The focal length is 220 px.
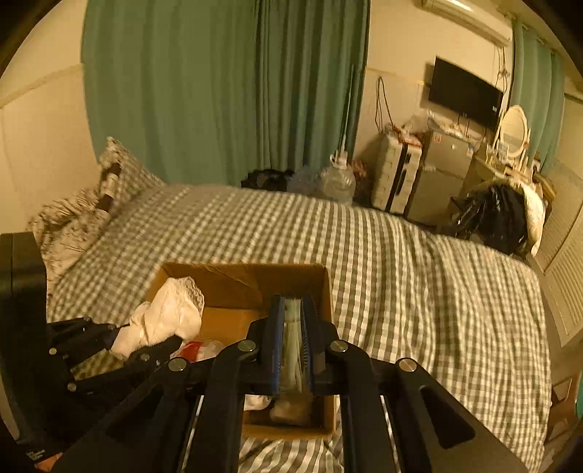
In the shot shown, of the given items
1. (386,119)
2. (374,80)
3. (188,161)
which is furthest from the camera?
(386,119)

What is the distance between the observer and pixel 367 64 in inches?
53.38

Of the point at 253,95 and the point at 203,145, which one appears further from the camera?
the point at 253,95

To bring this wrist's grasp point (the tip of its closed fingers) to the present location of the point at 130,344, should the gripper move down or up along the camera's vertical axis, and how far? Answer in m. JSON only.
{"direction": "down", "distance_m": 0.040}

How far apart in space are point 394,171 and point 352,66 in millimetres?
1029

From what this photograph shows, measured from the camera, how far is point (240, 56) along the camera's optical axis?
49.30 inches

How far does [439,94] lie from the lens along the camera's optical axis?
1.253m

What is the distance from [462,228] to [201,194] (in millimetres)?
1202

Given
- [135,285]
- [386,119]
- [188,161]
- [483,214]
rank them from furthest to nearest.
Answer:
[386,119] → [188,161] → [483,214] → [135,285]

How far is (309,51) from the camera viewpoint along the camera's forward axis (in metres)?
1.407

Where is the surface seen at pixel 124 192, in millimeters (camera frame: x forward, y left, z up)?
(471, 449, 140)

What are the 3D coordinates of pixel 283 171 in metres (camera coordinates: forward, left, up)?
(2.209, 0.080, 0.744)

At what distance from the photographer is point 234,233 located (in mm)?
443

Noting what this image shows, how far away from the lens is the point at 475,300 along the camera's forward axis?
1.044ft

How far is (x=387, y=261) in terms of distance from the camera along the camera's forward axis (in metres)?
0.385

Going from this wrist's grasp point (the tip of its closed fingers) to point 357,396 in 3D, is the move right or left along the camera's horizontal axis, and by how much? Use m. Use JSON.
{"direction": "right", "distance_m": 0.019}

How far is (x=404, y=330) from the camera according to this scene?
12.06 inches

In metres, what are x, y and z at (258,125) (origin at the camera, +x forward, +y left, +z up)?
(1.902, 0.309, 1.121)

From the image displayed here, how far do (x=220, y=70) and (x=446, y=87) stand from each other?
176.8 centimetres

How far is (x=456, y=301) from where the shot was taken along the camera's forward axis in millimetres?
308

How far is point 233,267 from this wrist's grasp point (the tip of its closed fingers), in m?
0.154

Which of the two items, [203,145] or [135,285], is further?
[203,145]

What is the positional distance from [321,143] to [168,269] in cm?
201.8

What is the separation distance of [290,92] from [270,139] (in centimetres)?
51.3

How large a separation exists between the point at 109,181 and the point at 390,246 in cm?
64.6

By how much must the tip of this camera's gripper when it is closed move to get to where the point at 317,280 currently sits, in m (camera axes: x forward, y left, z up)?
(0.141, -0.031, -0.008)

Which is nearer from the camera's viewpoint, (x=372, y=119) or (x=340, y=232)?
(x=340, y=232)
